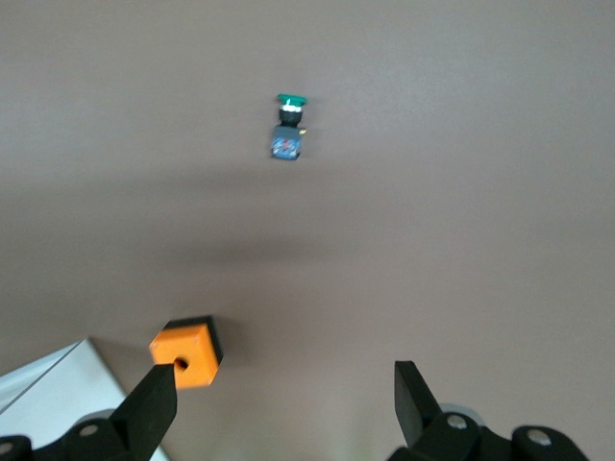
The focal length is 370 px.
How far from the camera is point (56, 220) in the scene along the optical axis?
21.32 inches

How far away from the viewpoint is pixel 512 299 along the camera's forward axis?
21.18 inches

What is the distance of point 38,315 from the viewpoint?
58.8 centimetres

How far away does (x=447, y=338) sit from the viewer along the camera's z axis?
56.2 cm

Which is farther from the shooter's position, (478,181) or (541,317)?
(541,317)

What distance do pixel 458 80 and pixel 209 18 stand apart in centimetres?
31.8

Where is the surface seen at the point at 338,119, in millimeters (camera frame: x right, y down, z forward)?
(37, -146, 481)

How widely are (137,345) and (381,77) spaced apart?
54.2 cm

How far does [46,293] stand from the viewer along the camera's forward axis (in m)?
0.577

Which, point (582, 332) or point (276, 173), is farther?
point (582, 332)

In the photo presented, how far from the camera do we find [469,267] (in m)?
0.528

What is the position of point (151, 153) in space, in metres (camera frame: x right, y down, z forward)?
(-0.217, -0.108, 0.506)

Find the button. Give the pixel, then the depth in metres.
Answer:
(286, 126), 0.479 metres

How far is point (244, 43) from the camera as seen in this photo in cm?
46.1

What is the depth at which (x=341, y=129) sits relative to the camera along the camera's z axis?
1.588ft

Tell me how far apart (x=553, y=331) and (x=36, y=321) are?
2.631ft

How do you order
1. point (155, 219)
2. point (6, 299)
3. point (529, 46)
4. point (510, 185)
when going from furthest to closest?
point (6, 299) > point (155, 219) > point (510, 185) > point (529, 46)

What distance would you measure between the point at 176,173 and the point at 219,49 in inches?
6.76

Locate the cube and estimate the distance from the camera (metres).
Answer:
(187,352), 0.521 metres
